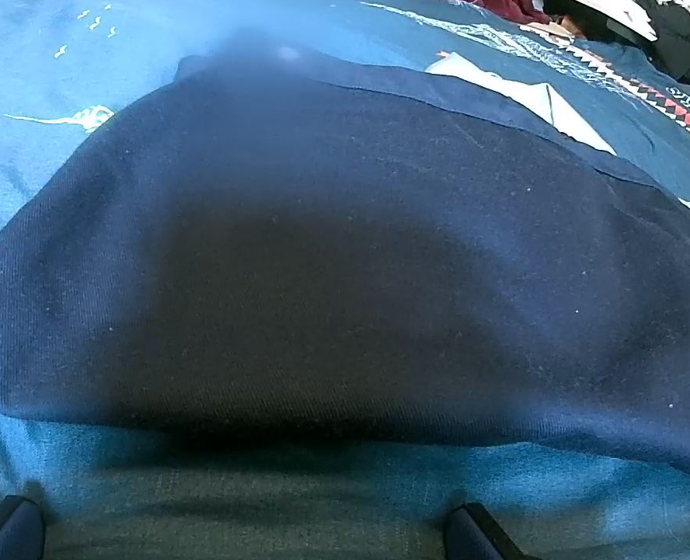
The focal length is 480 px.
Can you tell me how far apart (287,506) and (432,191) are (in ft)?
0.467

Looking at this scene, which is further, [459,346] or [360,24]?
[360,24]

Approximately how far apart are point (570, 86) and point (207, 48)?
510 mm

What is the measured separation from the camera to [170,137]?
17.9cm

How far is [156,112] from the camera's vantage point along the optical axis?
18.7 cm

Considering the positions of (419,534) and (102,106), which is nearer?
(419,534)

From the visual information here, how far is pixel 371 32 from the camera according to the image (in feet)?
1.593

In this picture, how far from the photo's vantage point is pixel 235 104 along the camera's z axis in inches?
8.58

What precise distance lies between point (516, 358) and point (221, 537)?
9.7 centimetres

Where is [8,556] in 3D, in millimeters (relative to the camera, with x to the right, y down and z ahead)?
(-65, 52, 64)

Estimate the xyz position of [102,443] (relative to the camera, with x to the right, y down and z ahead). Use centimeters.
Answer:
(-5.5, 3.6, 9.4)

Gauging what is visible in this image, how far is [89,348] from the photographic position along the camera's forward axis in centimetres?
10.1

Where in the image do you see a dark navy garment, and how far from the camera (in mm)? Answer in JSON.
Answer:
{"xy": [329, 289], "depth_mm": 136}

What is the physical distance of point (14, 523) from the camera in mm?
70

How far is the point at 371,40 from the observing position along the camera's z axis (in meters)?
0.451

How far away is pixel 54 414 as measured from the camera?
0.290 feet

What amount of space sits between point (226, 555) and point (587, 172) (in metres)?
0.287
